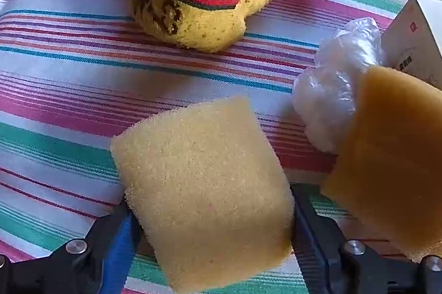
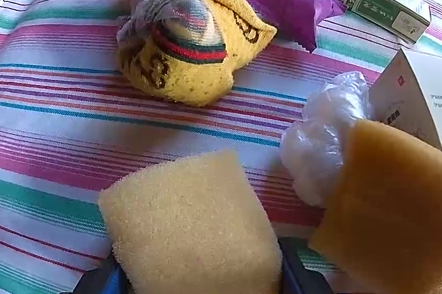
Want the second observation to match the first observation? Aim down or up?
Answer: down
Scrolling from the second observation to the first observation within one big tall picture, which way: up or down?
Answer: down
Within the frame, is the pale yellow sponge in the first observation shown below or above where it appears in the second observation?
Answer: above
